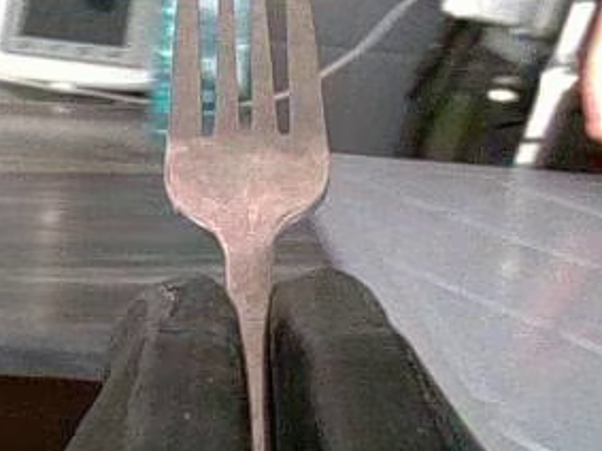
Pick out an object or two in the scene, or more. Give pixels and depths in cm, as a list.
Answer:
- silver fork [241, 156]: 12.6 cm

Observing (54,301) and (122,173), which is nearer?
(54,301)

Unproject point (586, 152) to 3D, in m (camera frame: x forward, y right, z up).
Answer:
(0.730, 0.227, 0.058)

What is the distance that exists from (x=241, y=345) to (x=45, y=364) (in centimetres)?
30.4

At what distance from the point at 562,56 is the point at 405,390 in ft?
2.243

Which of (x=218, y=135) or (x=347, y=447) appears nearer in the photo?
(x=347, y=447)

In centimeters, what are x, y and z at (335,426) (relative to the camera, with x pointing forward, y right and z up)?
(6.7, 0.3, -1.6)

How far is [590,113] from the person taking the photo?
0.675 metres

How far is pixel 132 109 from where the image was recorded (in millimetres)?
718

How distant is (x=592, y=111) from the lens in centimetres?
67.1

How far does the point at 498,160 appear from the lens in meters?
0.780

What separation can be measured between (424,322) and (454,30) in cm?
55.2

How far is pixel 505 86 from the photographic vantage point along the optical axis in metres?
0.754

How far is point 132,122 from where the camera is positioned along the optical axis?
0.687 m

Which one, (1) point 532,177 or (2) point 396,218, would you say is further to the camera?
(1) point 532,177

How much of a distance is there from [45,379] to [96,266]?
0.269 ft

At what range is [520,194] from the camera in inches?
25.80

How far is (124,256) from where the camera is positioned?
447mm
